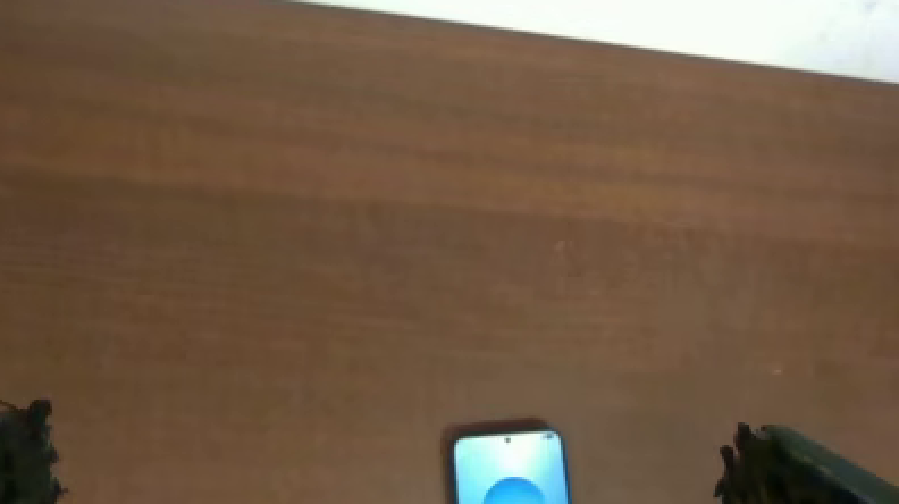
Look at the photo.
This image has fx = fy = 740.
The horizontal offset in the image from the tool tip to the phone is six centimetres right.
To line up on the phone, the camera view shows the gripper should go down.
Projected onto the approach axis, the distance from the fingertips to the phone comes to twenty-eight centimetres.
